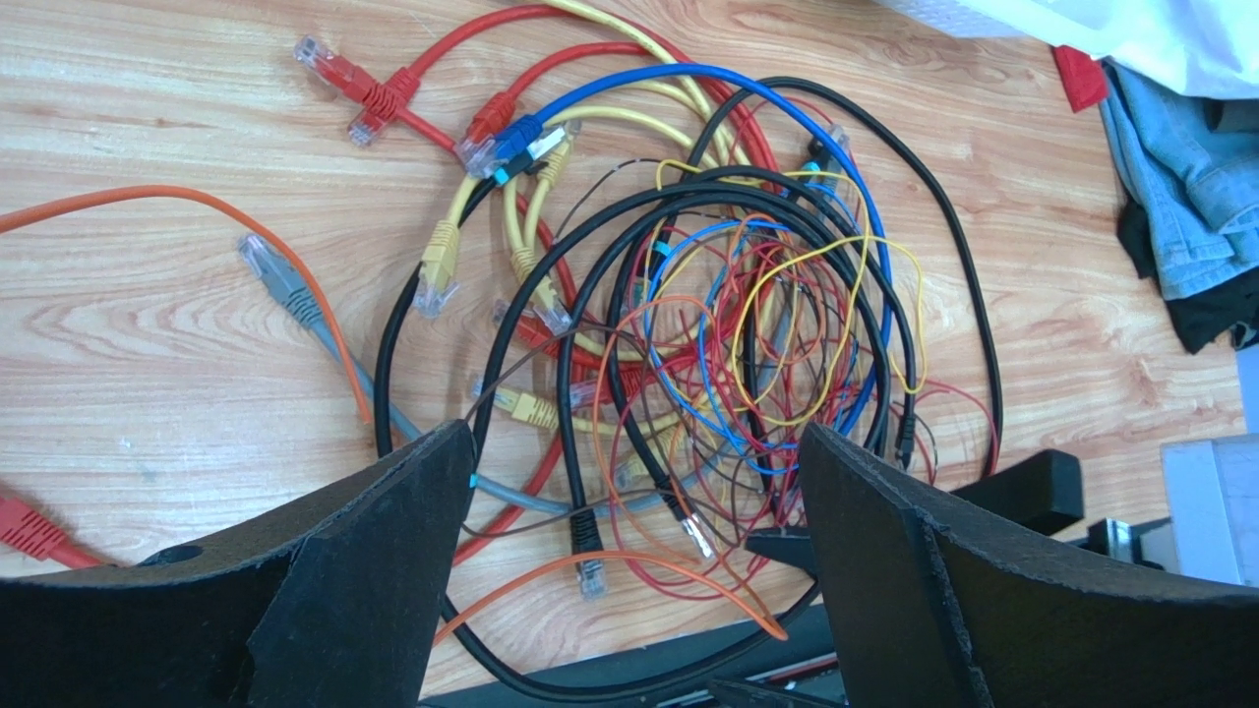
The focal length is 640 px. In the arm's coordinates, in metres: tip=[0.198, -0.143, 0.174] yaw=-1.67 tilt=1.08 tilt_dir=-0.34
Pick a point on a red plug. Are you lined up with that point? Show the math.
Red plug: at (32, 534)
Spot straight below the gripper: (489, 448)
Offset right in the image ≈ -0.163 m
Offset up in the image ≈ -0.033 m
Image right, in the arm's axes = (cos(yaw), sin(yaw)) = (cos(-1.67), sin(-1.67)) = (-0.099, -0.995)
Image up, in the arm's axes = (-sin(yaw), cos(yaw)) = (0.995, -0.099)
Move = offset right * image right + offset up * image up = -0.163 * (-0.099, -0.995) + (-0.033) * (0.995, -0.099) = (-0.017, 0.165) m
New position = tip + move = (0.198, -0.143) + (-0.017, 0.165) = (0.181, 0.022) m
Distance to move = sqrt((-0.017)^2 + 0.165^2) = 0.166 m
Lined up (within 0.02 m)? 0.166 >= 0.02, so no
